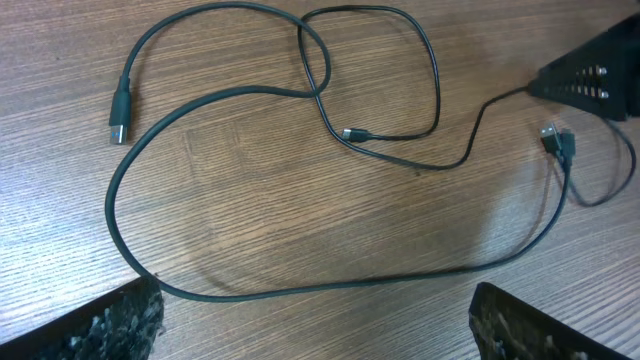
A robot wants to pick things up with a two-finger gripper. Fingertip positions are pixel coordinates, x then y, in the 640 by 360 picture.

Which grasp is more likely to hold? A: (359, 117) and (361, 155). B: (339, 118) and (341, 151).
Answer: A

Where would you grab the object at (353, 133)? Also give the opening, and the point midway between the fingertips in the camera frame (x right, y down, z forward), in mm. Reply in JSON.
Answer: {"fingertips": [[356, 119], [357, 152]], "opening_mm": 29, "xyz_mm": [31, -38, 275]}

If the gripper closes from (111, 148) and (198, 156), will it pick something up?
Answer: Yes

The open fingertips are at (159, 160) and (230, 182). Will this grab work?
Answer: No

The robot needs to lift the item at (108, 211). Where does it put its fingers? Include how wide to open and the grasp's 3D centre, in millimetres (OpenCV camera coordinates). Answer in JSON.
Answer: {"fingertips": [[133, 133], [173, 162]], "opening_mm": 34, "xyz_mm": [-116, -23, 225]}

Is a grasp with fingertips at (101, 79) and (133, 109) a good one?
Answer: No

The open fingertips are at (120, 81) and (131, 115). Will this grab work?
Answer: No

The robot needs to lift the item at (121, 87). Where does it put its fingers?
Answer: [[106, 93], [145, 102]]

